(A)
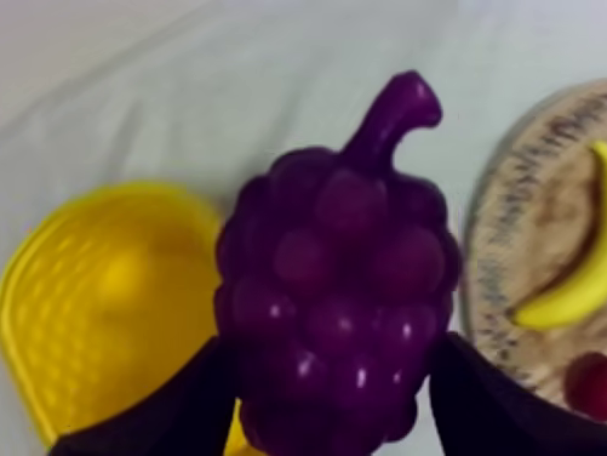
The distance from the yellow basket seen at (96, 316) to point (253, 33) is 27.6 cm.
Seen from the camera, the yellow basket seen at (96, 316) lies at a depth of 36.1 cm.
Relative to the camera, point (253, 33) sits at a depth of 38.0 cm.
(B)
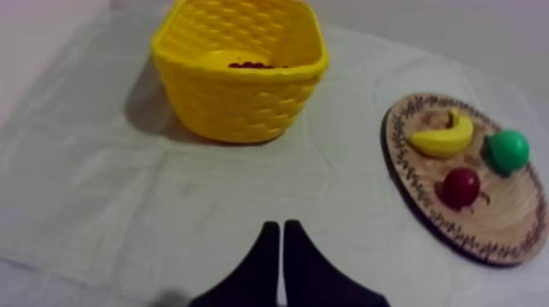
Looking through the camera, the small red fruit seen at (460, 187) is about 32.4 cm away.
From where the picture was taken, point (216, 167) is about 34.2 cm away.
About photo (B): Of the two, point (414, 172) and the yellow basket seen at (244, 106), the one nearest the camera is the yellow basket seen at (244, 106).
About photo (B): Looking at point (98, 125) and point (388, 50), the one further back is point (388, 50).
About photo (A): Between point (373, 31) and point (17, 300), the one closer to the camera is point (17, 300).
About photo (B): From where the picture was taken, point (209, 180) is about 32.9 cm away.
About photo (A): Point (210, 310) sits 35.6 cm from the camera.
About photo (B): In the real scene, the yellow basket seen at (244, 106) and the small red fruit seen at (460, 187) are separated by 26.3 cm, point to point.
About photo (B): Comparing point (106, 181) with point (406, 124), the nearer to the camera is point (106, 181).
